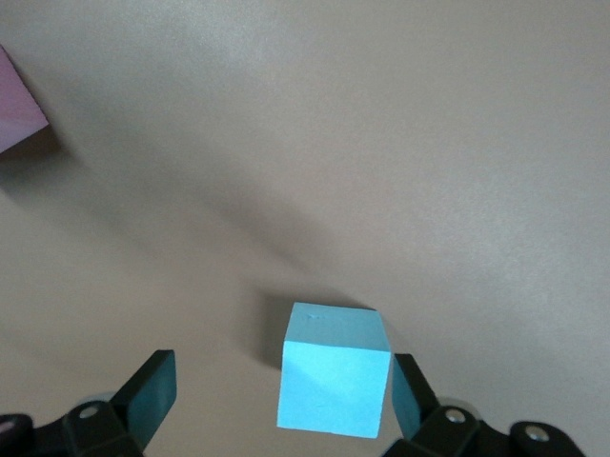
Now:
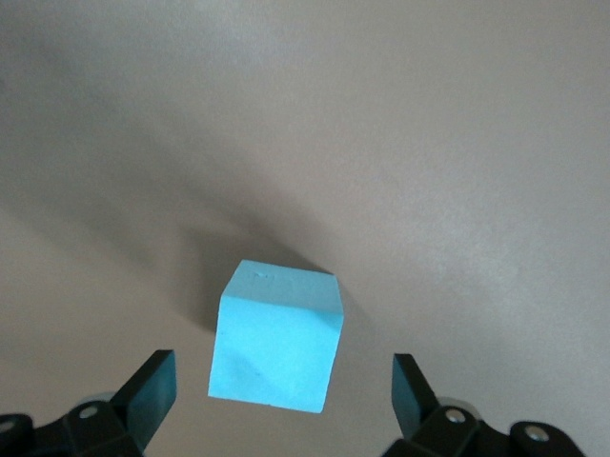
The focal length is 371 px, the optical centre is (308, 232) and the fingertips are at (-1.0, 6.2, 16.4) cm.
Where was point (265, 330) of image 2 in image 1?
[322, 367]
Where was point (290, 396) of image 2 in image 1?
[348, 424]
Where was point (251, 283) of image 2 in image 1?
[306, 325]
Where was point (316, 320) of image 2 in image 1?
[367, 356]
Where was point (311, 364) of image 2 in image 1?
[364, 394]
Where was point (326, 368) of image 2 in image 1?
[378, 398]
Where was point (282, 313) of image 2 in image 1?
[335, 351]
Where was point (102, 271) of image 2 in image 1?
[180, 323]
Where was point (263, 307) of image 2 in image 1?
[318, 348]
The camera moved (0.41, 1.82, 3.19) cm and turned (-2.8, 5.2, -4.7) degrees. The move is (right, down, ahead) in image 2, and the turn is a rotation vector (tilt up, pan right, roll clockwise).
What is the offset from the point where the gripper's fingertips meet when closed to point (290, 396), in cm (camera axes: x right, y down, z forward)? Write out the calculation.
Match in image 1: (348, 424)
Lens distortion: small
Without the rotation = (348, 424) rotated by (2.8, -5.2, 4.7) degrees = (299, 402)
Parallax in x = 299 - 290 = 9 px, too small to triangulate
Depth by eye: about 19.0 cm
Right of the camera = (x - centre x) * depth / focal length = (290 - 308) * 19.0 / 371 = -0.9 cm
Down from the camera = (y - centre y) * depth / focal length = (396 - 232) * 19.0 / 371 = 8.4 cm
Offset = (right, down, depth) - fingertips = (-0.9, 8.4, 19.0) - (-1.0, 6.2, 16.4) = (0.1, 2.2, 2.6) cm
Would the fingertips close on that exact spot? no
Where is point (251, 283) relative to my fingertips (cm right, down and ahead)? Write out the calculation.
Match in image 1: (306, 325)
Lens distortion: small
Without the rotation = (306, 325) rotated by (2.8, -5.2, 4.7) degrees = (266, 305)
Parallax in y = 305 - 283 = 22 px
Pixels from centre = 305 - 232 = 73 px
Depth = (focal length * move down - pixels from centre * move ahead) / parallax = (371 * 1.82 - 73 * 3.19) / 22 = (675.22 - 232.87) / 22 = 442.35 / 22 = 20.1 cm
Right of the camera = (x - centre x) * depth / focal length = (251 - 308) * 20.1 / 371 = -3.1 cm
Down from the camera = (y - centre y) * depth / focal length = (283 - 232) * 20.1 / 371 = 2.8 cm
Offset = (right, down, depth) - fingertips = (-3.1, 2.8, 20.1) - (-1.0, 6.2, 16.4) = (-2.1, -3.4, 3.7) cm
Would the fingertips close on that exact spot? no
